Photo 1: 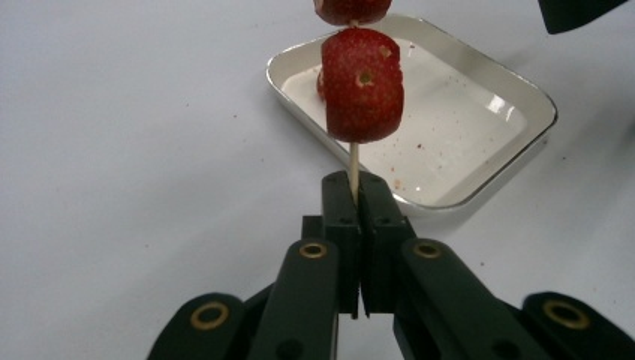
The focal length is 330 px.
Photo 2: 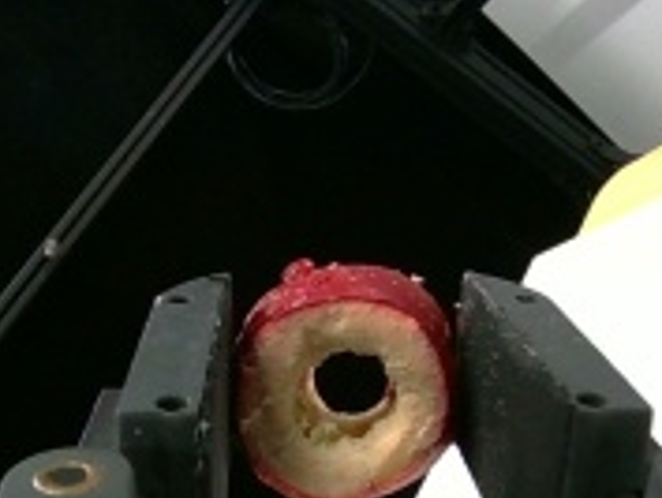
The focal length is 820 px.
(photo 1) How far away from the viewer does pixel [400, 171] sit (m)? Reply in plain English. 0.185 meters.
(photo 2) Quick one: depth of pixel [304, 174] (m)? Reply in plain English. Looks like 1.453 meters.
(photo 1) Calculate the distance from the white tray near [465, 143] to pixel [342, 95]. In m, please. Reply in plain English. Close to 0.156 meters.
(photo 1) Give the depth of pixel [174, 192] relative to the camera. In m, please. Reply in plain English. That's 0.168 meters.
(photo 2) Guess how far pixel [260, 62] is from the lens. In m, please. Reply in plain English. I'd estimate 1.468 meters.
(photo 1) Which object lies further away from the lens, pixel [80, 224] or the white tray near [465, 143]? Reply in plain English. That would be the white tray near [465, 143].
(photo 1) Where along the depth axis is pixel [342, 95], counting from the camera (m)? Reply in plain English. Pixel [342, 95] sits about 0.075 meters away.
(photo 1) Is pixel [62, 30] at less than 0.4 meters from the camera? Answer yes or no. yes
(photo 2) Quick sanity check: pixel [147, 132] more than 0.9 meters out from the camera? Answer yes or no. yes
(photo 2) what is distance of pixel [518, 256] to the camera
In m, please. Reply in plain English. Pixel [518, 256] sits about 1.588 meters away.
